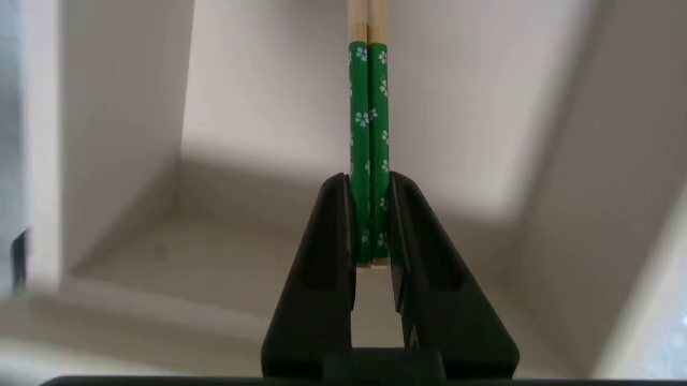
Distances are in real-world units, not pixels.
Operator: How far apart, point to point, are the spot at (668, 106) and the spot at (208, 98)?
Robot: 32 cm
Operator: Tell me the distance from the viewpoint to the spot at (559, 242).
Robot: 26 cm
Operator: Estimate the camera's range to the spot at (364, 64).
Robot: 13 cm
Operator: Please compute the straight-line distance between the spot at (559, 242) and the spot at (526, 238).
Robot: 5 cm
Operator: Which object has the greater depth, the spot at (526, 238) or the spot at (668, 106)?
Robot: The spot at (526, 238)
